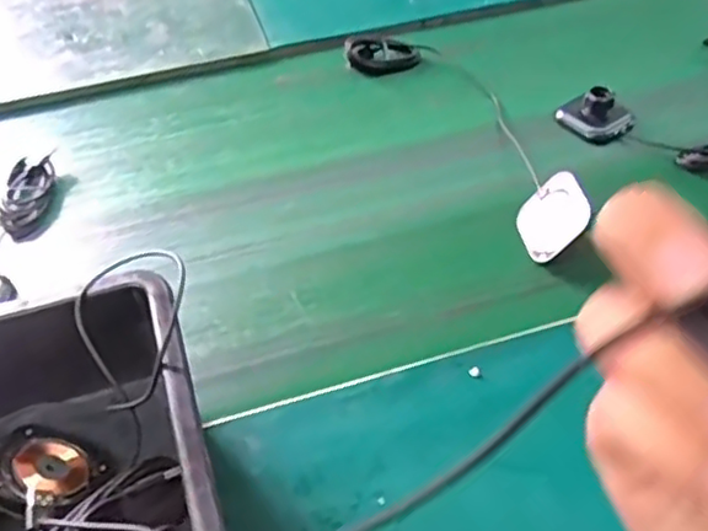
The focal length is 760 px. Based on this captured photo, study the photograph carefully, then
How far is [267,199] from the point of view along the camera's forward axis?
2.146ft

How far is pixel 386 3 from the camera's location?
2.767 feet

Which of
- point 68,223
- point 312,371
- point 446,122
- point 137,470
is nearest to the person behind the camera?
point 137,470

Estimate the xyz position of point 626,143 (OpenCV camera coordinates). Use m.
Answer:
(0.249, -0.112, 0.693)

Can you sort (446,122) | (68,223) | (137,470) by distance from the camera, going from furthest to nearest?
(446,122) → (68,223) → (137,470)

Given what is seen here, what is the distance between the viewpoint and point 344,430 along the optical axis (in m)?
0.488

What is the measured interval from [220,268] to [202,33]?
0.316 m

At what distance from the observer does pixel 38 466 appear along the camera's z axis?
1.417 ft

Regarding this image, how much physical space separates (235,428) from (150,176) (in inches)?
10.83

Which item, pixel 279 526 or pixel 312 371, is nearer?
pixel 279 526

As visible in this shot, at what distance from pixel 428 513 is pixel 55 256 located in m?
0.351

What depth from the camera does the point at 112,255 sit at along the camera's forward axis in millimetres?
601

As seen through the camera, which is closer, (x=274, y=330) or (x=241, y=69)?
(x=274, y=330)

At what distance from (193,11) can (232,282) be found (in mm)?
383

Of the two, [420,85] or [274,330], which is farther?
[420,85]

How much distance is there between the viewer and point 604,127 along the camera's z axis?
0.704 m

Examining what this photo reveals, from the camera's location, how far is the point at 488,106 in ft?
2.347

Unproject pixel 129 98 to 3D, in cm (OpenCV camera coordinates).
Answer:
(-21.6, -16.0, 72.9)

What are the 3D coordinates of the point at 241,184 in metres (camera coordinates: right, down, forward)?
(-0.099, -0.071, 0.667)

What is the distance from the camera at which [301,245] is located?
60.8 cm

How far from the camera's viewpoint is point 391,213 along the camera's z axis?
63.6cm

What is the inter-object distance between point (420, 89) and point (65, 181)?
1.126ft

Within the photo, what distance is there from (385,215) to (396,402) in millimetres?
189
